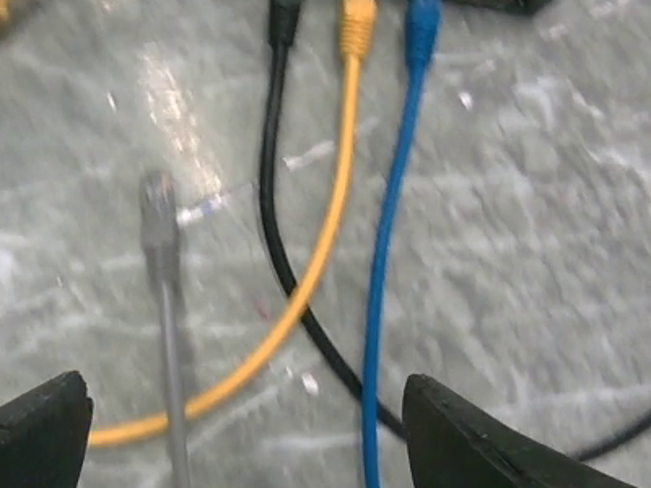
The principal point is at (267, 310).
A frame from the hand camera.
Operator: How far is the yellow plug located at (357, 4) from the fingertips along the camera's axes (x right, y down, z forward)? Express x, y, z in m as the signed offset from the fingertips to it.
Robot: (0.042, -0.141, 0.106)
